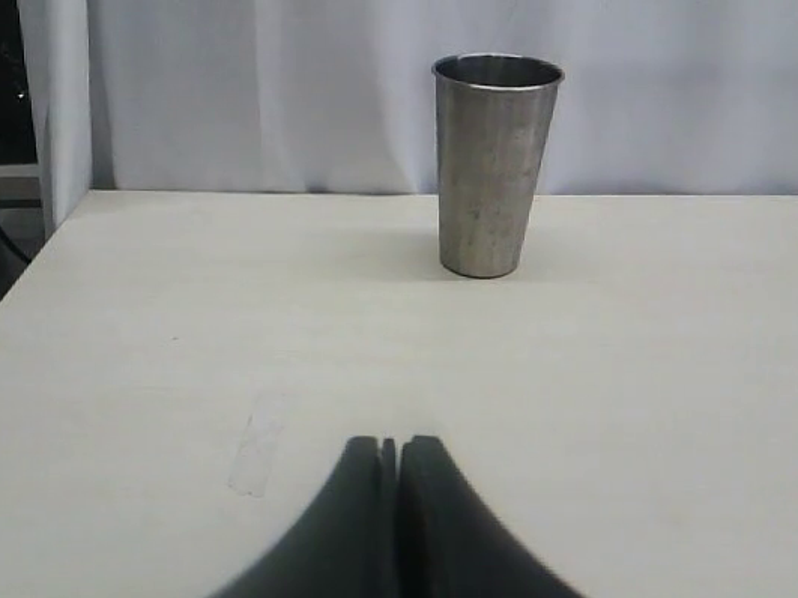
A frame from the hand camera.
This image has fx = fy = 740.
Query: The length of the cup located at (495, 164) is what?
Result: Around 15.9 centimetres
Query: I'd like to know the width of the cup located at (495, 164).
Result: Around 7.0 centimetres
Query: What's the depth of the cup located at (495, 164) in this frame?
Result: Around 48.9 centimetres
